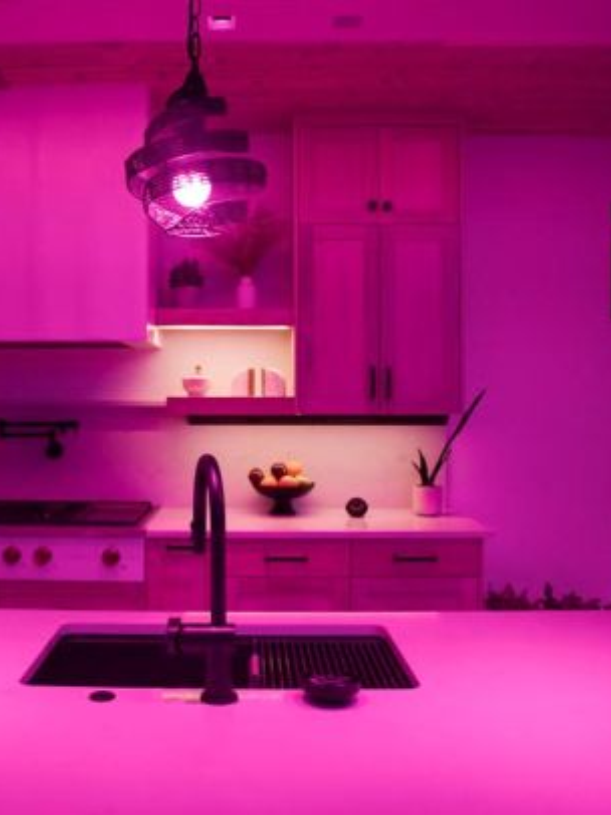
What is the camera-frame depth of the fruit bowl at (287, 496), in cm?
367.4
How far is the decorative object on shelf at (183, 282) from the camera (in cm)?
381.6
